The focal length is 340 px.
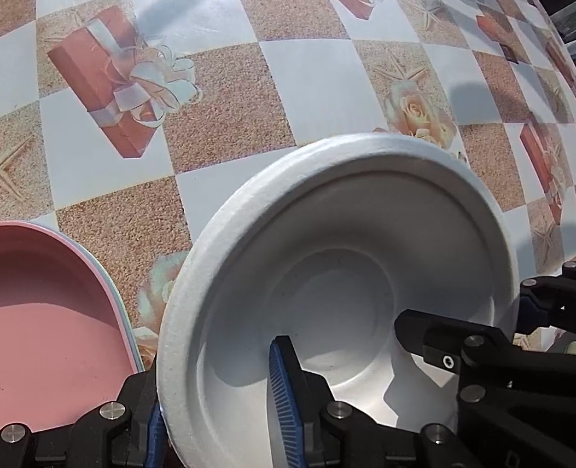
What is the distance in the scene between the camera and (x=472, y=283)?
122 mm

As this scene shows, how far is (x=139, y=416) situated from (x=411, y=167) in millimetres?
100

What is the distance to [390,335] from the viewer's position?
0.463 feet

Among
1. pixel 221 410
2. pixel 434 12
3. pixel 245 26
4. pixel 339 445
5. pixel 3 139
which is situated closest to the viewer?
pixel 339 445

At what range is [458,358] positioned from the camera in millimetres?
104

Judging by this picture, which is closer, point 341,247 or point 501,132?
point 341,247

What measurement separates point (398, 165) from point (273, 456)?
0.345ft

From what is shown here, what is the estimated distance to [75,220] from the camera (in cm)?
13.9

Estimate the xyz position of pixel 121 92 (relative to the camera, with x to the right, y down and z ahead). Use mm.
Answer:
(-83, -76, 149)

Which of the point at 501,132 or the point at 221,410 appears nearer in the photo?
the point at 221,410

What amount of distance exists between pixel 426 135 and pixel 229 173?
0.130 metres

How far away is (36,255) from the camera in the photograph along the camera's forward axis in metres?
0.118

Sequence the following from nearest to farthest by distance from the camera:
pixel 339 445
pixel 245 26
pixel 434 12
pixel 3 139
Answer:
1. pixel 339 445
2. pixel 3 139
3. pixel 245 26
4. pixel 434 12

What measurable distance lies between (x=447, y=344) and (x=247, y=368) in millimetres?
75

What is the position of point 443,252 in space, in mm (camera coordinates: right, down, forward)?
(62, 6, 123)

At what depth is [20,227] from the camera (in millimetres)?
113

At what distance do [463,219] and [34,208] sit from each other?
189 mm

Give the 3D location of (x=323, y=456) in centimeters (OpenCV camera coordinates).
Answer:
(1.0, 5.0, 6.5)

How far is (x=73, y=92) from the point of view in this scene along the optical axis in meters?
0.141

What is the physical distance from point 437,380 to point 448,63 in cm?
21.9

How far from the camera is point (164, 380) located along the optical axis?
7.3 centimetres

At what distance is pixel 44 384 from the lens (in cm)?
12.0
